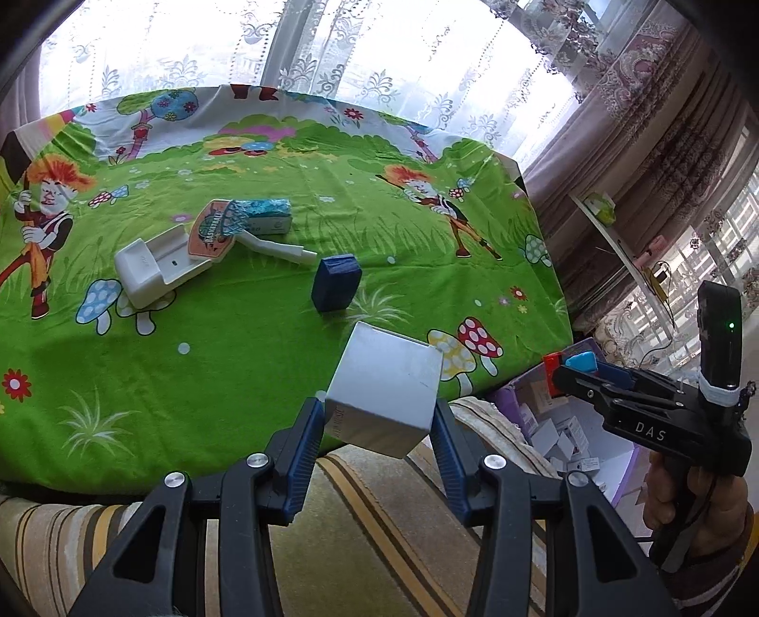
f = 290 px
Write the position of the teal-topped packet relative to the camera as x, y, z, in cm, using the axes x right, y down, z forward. (-10.2, -11.1, 26.3)
